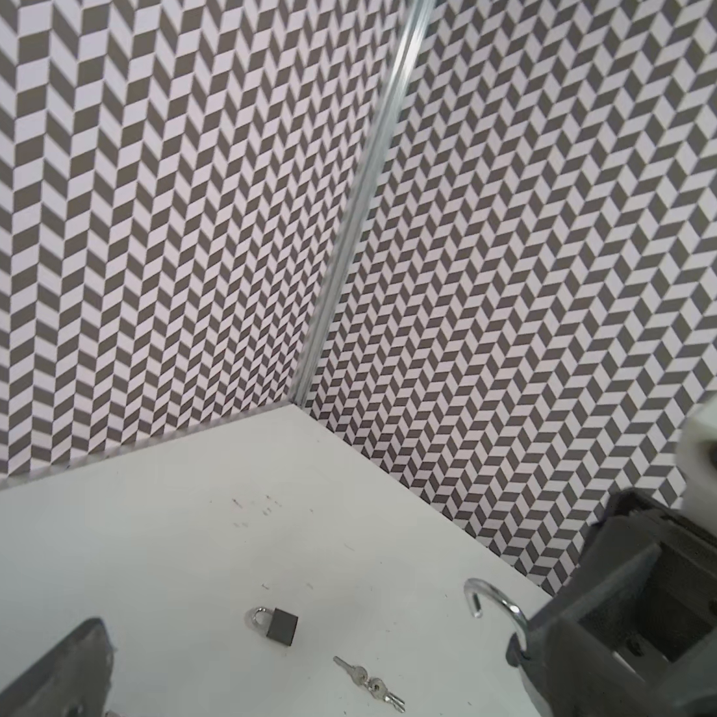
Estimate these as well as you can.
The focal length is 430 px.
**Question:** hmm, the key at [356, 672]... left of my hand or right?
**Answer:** Right.

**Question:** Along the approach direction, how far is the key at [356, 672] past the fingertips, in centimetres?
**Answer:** 23.3 centimetres.

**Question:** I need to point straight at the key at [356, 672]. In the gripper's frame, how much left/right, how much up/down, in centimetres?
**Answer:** Right 3.9 centimetres; down 37.2 centimetres.

